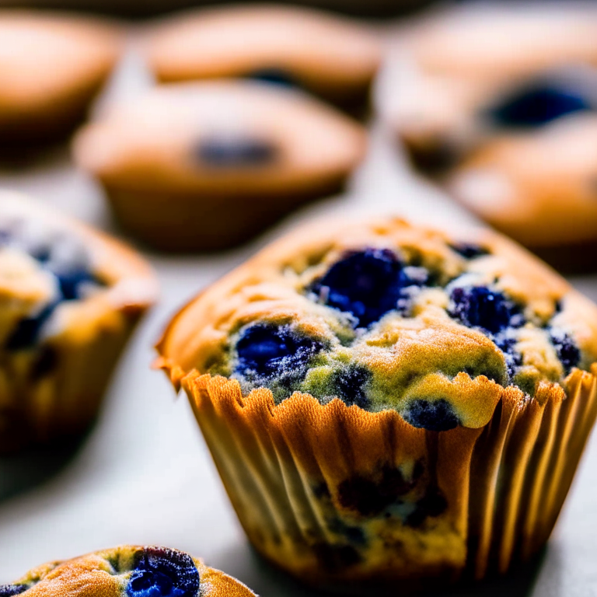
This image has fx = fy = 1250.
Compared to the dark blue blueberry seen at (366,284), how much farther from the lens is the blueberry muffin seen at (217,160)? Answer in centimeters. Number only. 9.2
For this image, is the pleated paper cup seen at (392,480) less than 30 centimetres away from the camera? yep
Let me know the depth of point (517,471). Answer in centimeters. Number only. 19.3
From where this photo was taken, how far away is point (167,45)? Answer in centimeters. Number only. 36.5
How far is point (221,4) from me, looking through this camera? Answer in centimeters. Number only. 41.0
